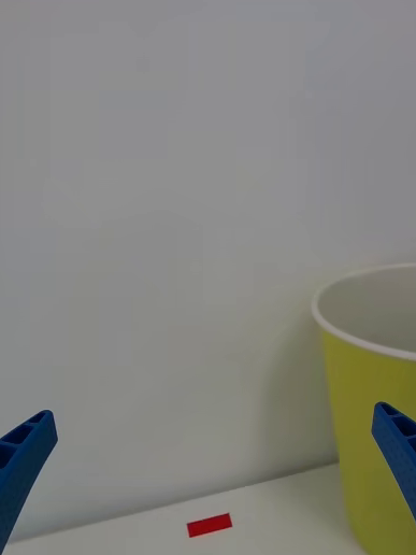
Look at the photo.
The estimated depth of the spot at (400, 193) from the camera is 422 millimeters.
From the lens, the spot at (154, 81) is about 360 millimeters away.
The depth at the spot at (332, 169) is 404 millimeters.
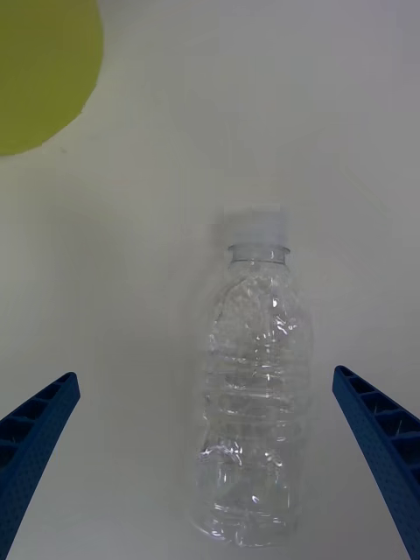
The estimated depth of the spot at (281, 77) from the camera is 230 millimeters.
From the lens, the spot at (191, 117) is about 230 millimeters away.
The depth at the spot at (79, 459) is 210 millimeters.
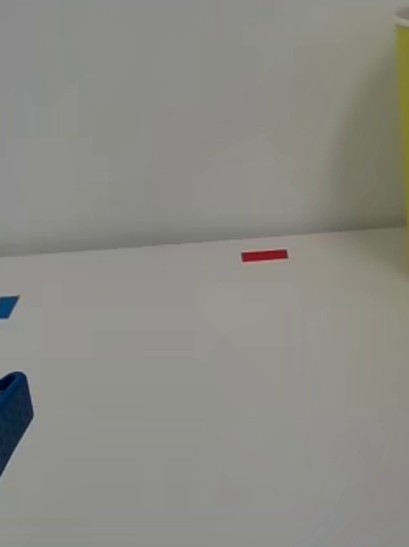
The estimated depth of the spot at (284, 304) from the camera is 542 millimeters.
From the lens, the spot at (314, 69) is about 570 millimeters away.
The depth at the spot at (162, 411) is 444 millimeters.
